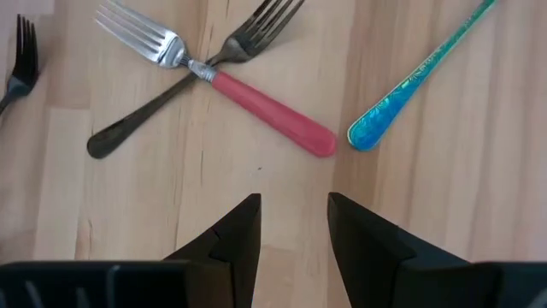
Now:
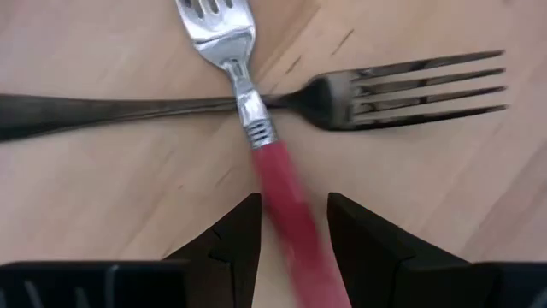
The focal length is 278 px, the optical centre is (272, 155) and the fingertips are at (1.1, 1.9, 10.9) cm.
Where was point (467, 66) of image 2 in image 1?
out of view
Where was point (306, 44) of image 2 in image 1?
[211, 18]
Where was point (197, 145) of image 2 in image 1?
[189, 101]
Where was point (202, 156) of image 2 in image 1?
[194, 104]
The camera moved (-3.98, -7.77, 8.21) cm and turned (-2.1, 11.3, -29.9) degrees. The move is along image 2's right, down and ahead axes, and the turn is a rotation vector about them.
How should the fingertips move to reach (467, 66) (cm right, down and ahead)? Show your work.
Same point in image 1: out of view, so can't triangulate
Depth by eye ≈ 11.1 cm
Right of the camera = (x - centre x) × depth / focal length = (467 - 272) × 11.1 / 278 = 7.8 cm
Down from the camera = (y - centre y) × depth / focal length = (66 - 155) × 11.1 / 278 = -3.6 cm
Offset = (right, down, depth) - fingertips = (7.8, -3.6, 11.1) - (1.1, 1.9, 10.9) = (6.7, -5.5, 0.2) cm
Is that point where the fingertips would close? no
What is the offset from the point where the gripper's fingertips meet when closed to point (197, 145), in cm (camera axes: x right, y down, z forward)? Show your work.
Same point in image 1: (189, 101)
Lens distortion: small
With the camera's turn undone = (189, 101) rotated by (2.1, -11.3, 29.9) degrees = (172, 35)
Shift in y = 35 - 145 = -110 px
Pixels from centre = 35 - 155 = -120 px
Depth = (focal length × move down - pixels from centre × move ahead) / shift = (278 × (-7.77) - (-120) × 8.21) / (-110) = (-2160.06 - (-985.2)) / (-110) = -1174.86 / (-110) = 10.7 cm
Right of the camera = (x - centre x) × depth / focal length = (197 - 272) × 10.7 / 278 = -2.9 cm
Down from the camera = (y - centre y) × depth / focal length = (145 - 155) × 10.7 / 278 = -0.4 cm
Offset = (right, down, depth) - fingertips = (-2.9, -0.4, 10.7) - (1.1, 1.9, 10.9) = (-4.0, -2.3, -0.2) cm
Is that point where the fingertips would close? no
